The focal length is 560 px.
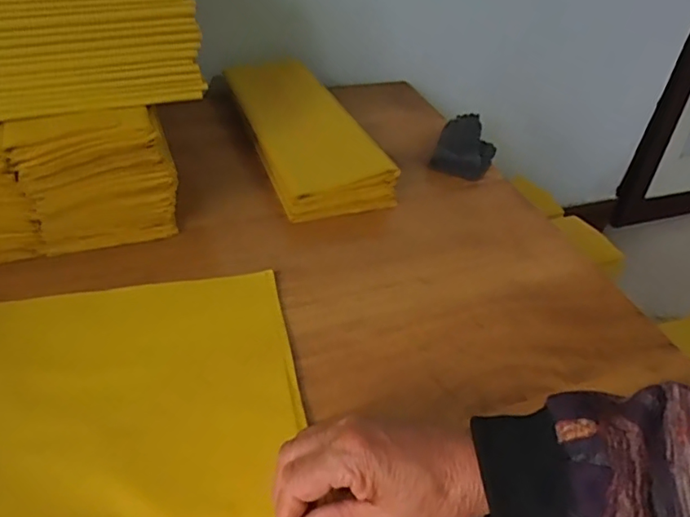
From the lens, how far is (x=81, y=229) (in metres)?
0.531

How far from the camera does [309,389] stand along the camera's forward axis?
1.430 ft

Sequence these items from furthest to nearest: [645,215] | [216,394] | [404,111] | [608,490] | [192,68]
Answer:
1. [645,215]
2. [404,111]
3. [192,68]
4. [216,394]
5. [608,490]

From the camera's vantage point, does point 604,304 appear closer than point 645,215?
Yes

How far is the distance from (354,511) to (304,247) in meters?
0.309

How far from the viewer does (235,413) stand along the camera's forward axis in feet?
1.340

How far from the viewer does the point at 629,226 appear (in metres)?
1.432

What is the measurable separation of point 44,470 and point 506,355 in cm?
35.5

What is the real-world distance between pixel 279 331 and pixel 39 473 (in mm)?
197

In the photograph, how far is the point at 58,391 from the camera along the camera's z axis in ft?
1.346

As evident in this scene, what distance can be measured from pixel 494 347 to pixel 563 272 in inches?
5.35

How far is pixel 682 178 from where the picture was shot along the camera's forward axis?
4.851 ft

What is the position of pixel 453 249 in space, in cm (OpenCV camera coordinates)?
(11.4, -1.0, 58.5)

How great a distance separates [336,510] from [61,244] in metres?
0.380

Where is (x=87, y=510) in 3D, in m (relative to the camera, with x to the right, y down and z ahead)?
(-0.160, 0.157, 0.348)

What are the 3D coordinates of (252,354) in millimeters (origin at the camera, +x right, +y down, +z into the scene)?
(-74, 77, 448)

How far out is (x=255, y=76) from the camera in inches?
29.03

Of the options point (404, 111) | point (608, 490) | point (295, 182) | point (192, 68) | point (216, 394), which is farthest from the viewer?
point (404, 111)

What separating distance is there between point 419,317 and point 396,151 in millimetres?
298

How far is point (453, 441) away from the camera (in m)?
0.305

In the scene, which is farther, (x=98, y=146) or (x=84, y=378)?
(x=98, y=146)

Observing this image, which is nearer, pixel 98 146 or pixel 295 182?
pixel 98 146

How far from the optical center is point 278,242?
1.879 ft
